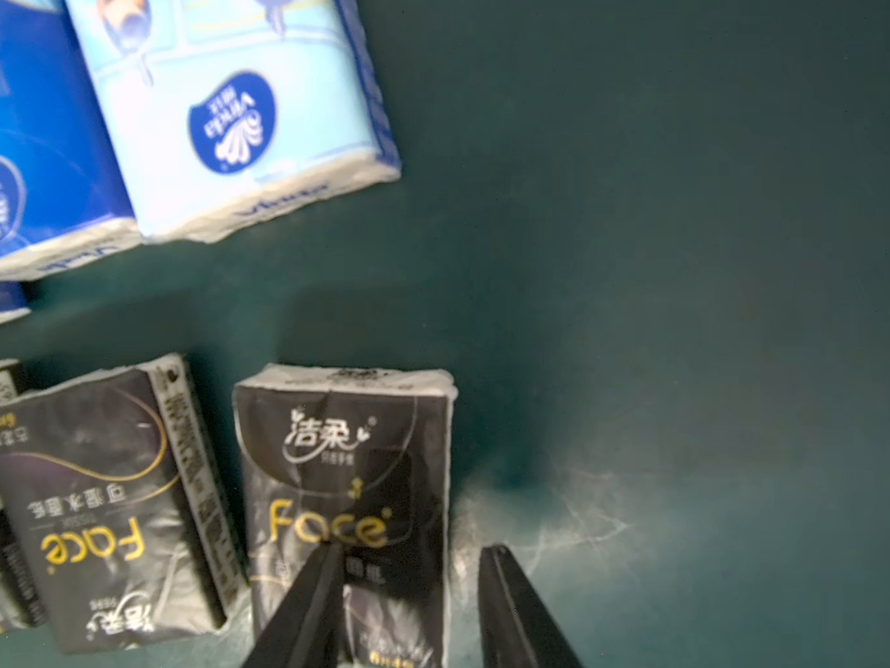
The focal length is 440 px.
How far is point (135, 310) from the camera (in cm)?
11.8
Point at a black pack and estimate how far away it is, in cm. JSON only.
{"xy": [345, 436], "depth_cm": 9.1}
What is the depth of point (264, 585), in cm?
9.8
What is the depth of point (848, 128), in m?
0.095
